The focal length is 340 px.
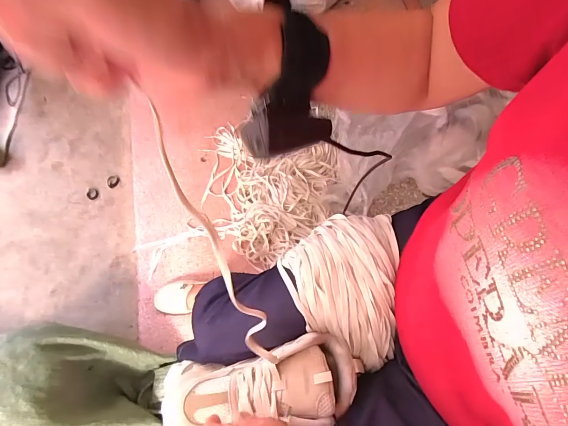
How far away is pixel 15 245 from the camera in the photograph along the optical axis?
1041 mm

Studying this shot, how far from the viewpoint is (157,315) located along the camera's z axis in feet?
2.864

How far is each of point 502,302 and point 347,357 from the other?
270mm

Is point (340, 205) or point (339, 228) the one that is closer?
point (339, 228)

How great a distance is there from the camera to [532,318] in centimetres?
15.2

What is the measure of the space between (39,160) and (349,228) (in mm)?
1083

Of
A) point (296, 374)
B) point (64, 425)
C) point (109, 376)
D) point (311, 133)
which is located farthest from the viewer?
point (109, 376)

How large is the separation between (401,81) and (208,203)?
2.596 ft

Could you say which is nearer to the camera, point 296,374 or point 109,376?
point 296,374

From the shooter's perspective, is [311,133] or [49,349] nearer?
[311,133]

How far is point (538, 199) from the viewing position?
15.2cm

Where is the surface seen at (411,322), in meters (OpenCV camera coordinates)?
(0.137, 0.118, 0.347)

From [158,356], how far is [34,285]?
49.6 centimetres

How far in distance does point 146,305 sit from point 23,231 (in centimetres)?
47.7

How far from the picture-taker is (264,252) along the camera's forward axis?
891mm

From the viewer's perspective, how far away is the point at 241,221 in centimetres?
93.8

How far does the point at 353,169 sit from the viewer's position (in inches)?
37.64

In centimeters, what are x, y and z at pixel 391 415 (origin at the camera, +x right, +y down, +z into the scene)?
(12.1, 22.8, 36.1)

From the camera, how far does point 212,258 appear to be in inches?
36.38

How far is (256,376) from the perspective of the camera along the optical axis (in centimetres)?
38.5

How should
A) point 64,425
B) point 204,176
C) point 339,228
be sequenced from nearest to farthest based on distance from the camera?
1. point 339,228
2. point 64,425
3. point 204,176

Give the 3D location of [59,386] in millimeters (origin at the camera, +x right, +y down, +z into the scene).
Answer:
(-390, 305, 602)

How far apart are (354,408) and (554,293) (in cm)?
31.3
